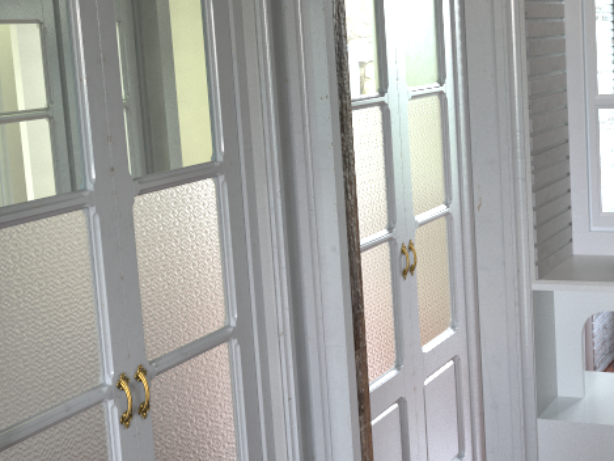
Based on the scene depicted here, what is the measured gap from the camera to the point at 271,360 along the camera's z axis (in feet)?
9.90

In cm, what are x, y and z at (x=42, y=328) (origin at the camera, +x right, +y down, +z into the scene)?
(-52, 19, 228)

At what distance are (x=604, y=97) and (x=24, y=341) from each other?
5.28ft

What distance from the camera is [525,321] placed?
2828mm

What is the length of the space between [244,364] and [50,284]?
0.76m

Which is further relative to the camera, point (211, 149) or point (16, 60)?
point (211, 149)

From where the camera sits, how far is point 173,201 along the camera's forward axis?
268 cm

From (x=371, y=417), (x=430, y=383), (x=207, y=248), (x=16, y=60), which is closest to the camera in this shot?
(x=16, y=60)

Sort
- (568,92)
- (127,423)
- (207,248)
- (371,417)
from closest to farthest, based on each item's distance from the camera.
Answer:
1. (127,423)
2. (207,248)
3. (568,92)
4. (371,417)

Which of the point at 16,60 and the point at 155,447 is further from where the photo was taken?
the point at 155,447

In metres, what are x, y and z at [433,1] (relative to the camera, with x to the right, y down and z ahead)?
(0.45, -0.81, 4.10)

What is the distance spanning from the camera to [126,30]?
2509mm

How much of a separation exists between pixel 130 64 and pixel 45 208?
0.43 meters

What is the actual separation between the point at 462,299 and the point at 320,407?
1.35 metres

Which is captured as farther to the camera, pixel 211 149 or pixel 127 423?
pixel 211 149

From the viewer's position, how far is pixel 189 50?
2.72m

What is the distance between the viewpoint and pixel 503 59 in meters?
2.72

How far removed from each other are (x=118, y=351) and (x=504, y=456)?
1049 mm

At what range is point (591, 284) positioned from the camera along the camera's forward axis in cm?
275

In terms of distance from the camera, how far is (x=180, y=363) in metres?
2.70

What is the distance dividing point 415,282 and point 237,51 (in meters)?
1.34

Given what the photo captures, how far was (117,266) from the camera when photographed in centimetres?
247

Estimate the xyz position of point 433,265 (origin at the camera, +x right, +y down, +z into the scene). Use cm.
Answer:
(45, 12, 413)
